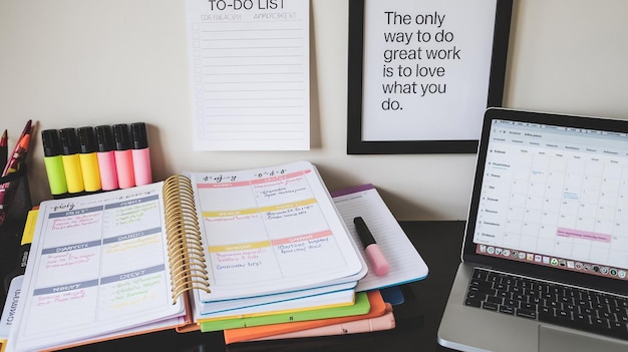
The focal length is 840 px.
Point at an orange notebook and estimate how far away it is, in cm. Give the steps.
Location: (302, 326)
Opposite edges: (226, 340), (384, 306)
Apparent span = √((384 - 226)² + (340 - 306)²) = 162 px
Real span ≈ 19.1 cm
Depth = focal length × real span / apparent span = 840 × 19.1 / 162 = 99.0 cm
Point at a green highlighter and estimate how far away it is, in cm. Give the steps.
Location: (53, 161)
Opposite edges: (48, 129), (59, 195)
Apparent span = √((59 - 48)² + (195 - 129)²) = 67 px
Real span ≈ 9.4 cm
Depth = focal length × real span / apparent span = 840 × 9.4 / 67 = 117.9 cm
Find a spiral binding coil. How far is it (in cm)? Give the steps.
Location: (184, 238)
Opposite edges: (176, 174), (190, 289)
Apparent span = √((190 - 176)² + (289 - 174)²) = 116 px
Real span ≈ 14.5 cm
Depth = focal length × real span / apparent span = 840 × 14.5 / 116 = 105.0 cm
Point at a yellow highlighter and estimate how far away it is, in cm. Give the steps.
Location: (71, 160)
Opposite edges: (66, 128), (76, 193)
Apparent span = √((76 - 66)² + (193 - 128)²) = 66 px
Real span ≈ 9.2 cm
Depth = focal length × real span / apparent span = 840 × 9.2 / 66 = 117.1 cm
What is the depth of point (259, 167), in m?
1.250
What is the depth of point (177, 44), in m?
1.189
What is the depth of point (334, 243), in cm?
105.6
